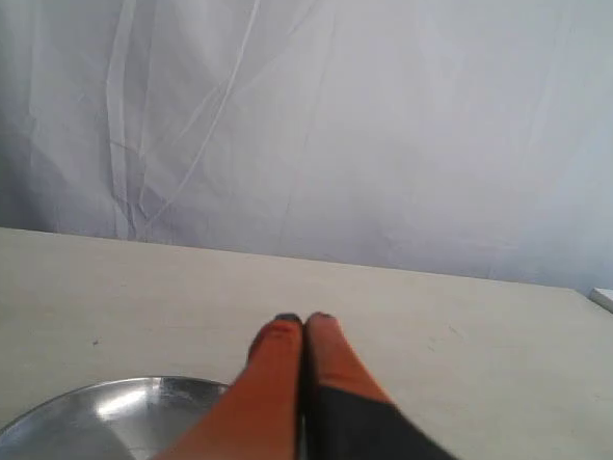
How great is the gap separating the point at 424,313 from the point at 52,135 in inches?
19.17

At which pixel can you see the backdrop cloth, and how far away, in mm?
[385,124], 704 mm

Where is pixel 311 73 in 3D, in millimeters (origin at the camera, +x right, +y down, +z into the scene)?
(6, -202, 652)

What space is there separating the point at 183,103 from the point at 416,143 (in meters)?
0.325

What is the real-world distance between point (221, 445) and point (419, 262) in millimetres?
770

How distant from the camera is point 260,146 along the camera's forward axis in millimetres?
676

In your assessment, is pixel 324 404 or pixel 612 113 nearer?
pixel 324 404

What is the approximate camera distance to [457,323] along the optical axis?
62.0 centimetres

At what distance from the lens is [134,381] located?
35.0 cm

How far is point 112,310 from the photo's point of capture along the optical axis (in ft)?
1.459

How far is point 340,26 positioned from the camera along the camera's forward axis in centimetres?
63.6

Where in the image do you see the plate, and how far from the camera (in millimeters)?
[85,425], 318 millimeters

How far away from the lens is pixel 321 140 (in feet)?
2.274

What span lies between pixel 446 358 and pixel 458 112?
0.357 m

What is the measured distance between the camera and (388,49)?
0.661 metres

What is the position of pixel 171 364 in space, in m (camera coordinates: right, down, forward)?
(-0.105, 0.105, 0.402)

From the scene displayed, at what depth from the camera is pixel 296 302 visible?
0.551 metres

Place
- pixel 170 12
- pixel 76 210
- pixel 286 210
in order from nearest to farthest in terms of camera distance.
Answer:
pixel 170 12
pixel 76 210
pixel 286 210

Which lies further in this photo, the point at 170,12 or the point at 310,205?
the point at 310,205
